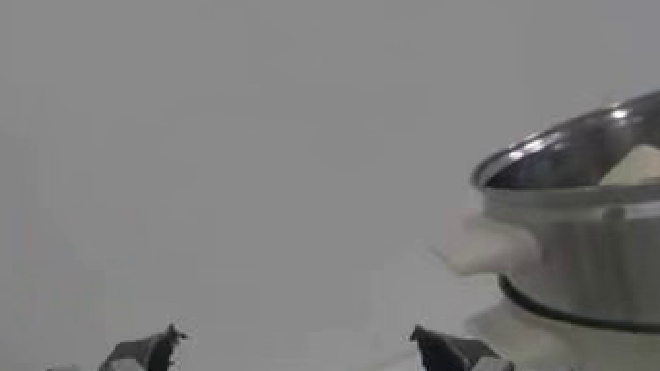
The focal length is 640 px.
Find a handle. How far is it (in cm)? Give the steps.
Pixel: (490, 247)
Endpoints: (435, 246), (536, 241)
Size in pixels = sqrt((536 - 435)**2 + (246 - 241)**2) = 101 px
Real size ~ 5.8 cm
Distance from the camera = focal length * real size / size in pixels = 640 * 5.8 / 101 = 36.8 cm
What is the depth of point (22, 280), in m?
0.644
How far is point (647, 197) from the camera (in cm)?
28.0
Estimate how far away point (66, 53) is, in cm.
61.9
